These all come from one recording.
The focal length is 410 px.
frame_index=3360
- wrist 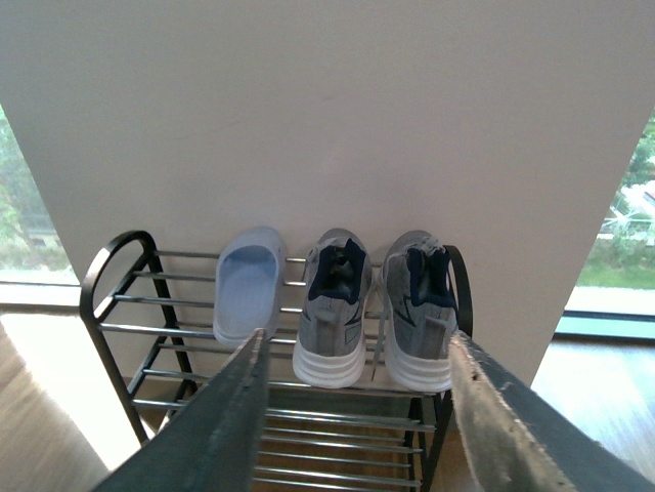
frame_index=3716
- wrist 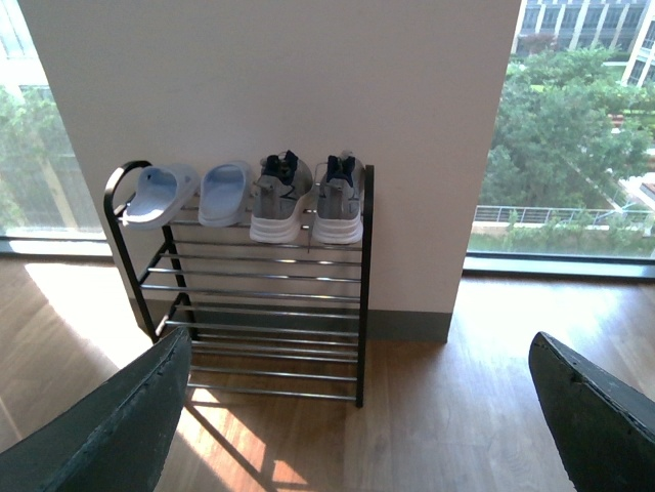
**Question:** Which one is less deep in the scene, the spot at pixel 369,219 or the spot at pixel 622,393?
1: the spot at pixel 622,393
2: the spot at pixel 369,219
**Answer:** 1

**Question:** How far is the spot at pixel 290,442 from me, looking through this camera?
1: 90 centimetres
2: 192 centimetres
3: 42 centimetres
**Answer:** 1

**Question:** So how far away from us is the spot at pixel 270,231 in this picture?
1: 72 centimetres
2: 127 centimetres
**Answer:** 1

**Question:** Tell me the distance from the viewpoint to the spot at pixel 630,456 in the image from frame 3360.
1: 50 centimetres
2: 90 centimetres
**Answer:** 2

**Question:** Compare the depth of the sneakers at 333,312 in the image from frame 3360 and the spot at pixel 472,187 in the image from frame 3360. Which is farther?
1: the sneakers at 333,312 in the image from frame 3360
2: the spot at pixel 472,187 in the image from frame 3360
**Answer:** 2

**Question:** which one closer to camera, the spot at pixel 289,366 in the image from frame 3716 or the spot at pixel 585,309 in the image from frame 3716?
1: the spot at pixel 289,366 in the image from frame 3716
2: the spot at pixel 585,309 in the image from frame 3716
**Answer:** 1

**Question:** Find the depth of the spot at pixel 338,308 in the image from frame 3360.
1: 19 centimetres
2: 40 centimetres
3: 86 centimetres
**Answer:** 2

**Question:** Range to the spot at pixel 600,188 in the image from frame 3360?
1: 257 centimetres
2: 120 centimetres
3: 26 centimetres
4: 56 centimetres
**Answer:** 4

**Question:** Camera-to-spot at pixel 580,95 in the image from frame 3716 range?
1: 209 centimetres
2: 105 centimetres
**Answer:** 2

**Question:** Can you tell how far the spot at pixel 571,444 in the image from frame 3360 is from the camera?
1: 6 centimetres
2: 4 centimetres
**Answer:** 1

